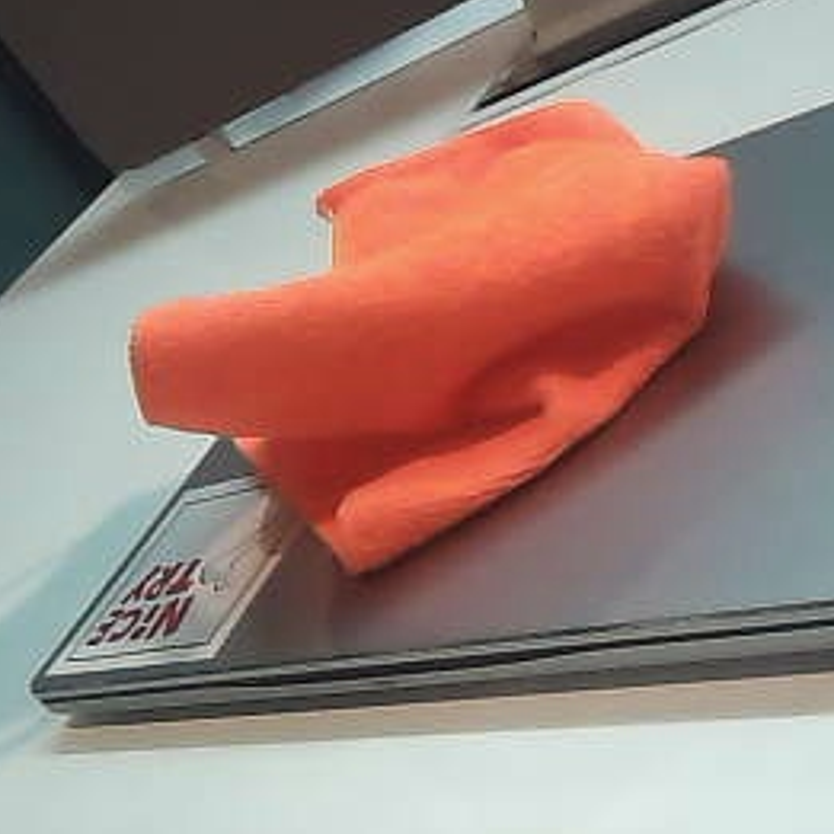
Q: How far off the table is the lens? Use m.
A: 0.194
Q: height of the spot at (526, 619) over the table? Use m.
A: 0.017
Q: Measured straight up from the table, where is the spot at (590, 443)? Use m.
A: 0.017
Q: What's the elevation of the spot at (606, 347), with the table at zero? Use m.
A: 0.033
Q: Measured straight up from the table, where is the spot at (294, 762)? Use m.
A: 0.000
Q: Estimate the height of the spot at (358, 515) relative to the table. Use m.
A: 0.035
